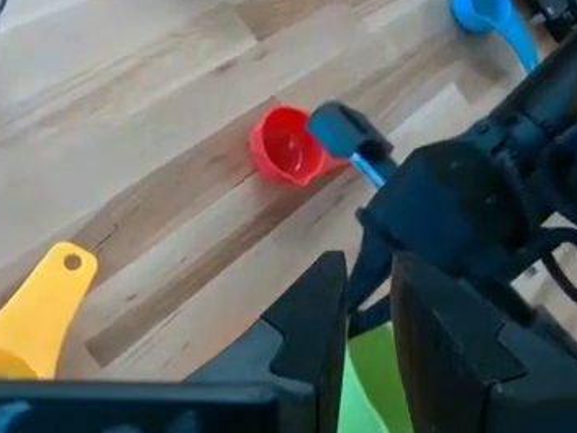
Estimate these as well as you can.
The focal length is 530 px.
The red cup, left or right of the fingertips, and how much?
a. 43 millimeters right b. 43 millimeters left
b.
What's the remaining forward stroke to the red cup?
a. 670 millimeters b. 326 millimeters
b.
